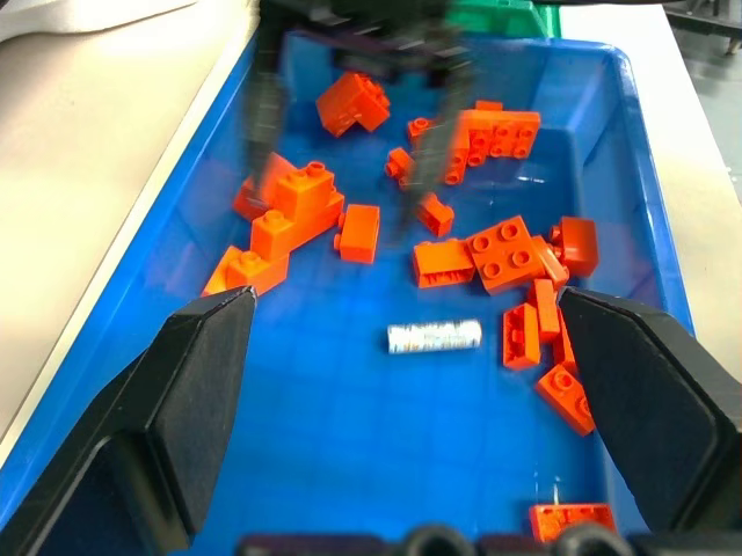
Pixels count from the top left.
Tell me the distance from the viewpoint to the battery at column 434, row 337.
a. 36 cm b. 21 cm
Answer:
b.
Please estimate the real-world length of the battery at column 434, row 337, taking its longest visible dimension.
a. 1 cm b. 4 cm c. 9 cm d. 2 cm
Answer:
b.
